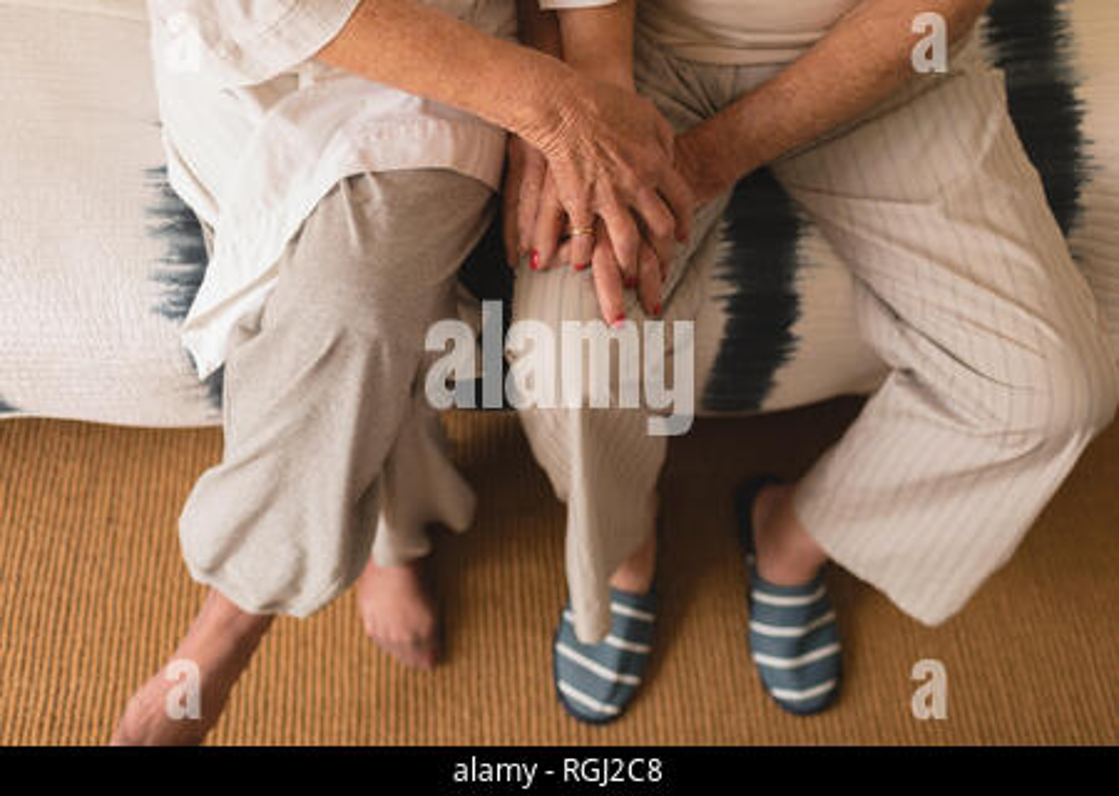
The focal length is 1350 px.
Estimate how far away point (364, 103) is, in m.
1.05
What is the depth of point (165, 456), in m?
1.45
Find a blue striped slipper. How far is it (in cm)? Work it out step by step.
Pixel: (789, 628)
Edges: (744, 483), (816, 712)
Size in the image = √((816 - 744)² + (712 - 483)²) = 240 px
Real size ≈ 24.0 cm
Depth = focal length · real size / size in the image = 1350 · 24.0 / 240 = 135.0 cm
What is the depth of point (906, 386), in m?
1.17
